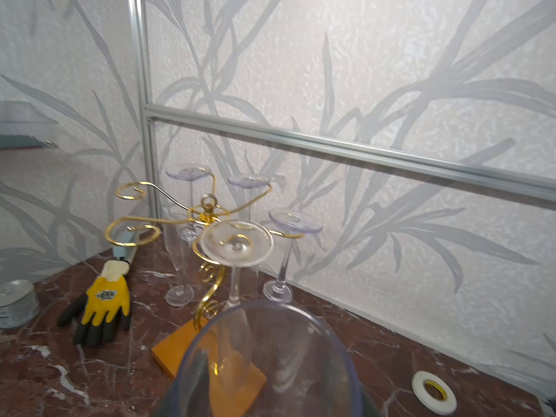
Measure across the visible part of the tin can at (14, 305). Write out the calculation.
Real span ~ 9.3 cm
Edges: (5, 283), (22, 325)
Span in pixels = sqrt((22 - 5)**2 + (325 - 283)**2) = 45 px
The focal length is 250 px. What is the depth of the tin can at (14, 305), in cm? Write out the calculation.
Distance from the camera = focal length * real span / span in pixels = 250 * 9.3 / 45 = 51.7 cm
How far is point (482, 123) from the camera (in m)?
0.45
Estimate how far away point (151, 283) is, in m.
0.67
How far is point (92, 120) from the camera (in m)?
0.71
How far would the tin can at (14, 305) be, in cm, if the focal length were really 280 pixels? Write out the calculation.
Distance from the camera = focal length * real span / span in pixels = 280 * 9.3 / 45 = 57.9 cm
